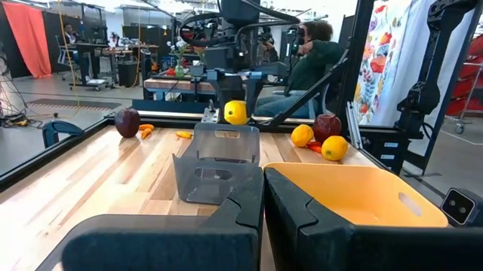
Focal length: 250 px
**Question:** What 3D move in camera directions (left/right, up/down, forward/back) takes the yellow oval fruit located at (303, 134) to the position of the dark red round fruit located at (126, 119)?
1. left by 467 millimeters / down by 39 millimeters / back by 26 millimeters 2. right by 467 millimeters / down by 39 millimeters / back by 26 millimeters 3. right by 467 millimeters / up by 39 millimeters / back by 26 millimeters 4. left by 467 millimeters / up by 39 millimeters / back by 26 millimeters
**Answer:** 4. left by 467 millimeters / up by 39 millimeters / back by 26 millimeters

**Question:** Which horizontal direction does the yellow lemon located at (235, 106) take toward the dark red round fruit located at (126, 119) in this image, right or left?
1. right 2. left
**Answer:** 2. left

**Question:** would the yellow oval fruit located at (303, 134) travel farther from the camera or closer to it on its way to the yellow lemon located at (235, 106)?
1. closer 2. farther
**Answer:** 1. closer

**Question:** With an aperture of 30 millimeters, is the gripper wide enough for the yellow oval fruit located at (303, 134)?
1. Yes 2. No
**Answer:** 2. No

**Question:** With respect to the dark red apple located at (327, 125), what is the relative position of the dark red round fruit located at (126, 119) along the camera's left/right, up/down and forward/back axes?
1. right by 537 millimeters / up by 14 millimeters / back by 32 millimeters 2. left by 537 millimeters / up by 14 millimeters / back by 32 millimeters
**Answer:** 2. left by 537 millimeters / up by 14 millimeters / back by 32 millimeters

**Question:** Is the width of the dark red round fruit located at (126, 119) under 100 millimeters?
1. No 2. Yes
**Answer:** 2. Yes

